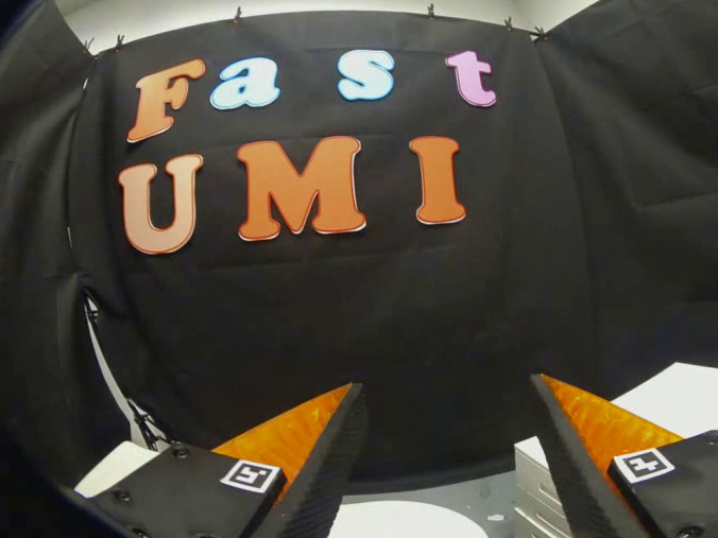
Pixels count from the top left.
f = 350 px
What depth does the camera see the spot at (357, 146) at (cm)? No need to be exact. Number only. 103
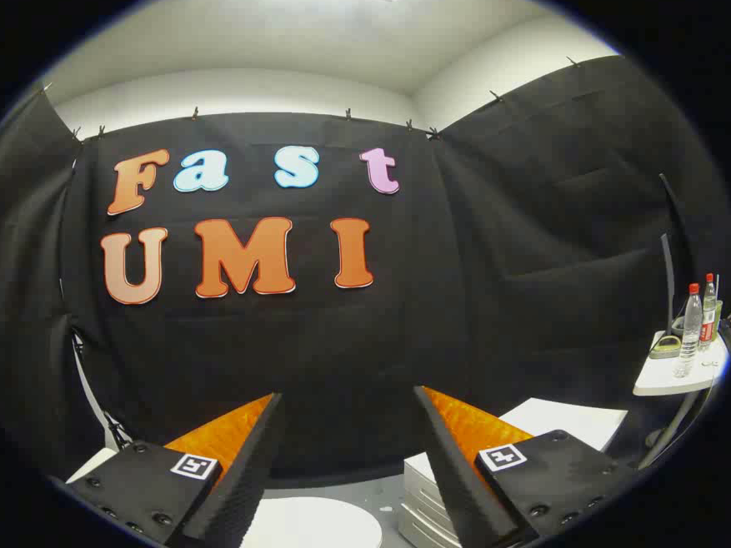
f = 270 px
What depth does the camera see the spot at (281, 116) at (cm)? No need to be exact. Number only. 116
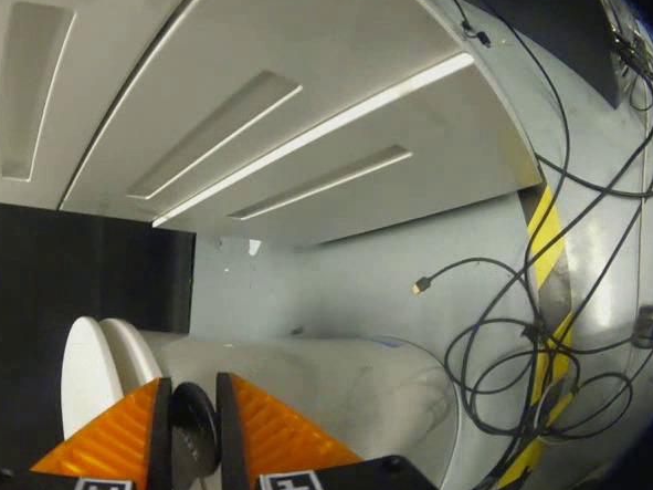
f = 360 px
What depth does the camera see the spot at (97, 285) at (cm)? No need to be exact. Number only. 83
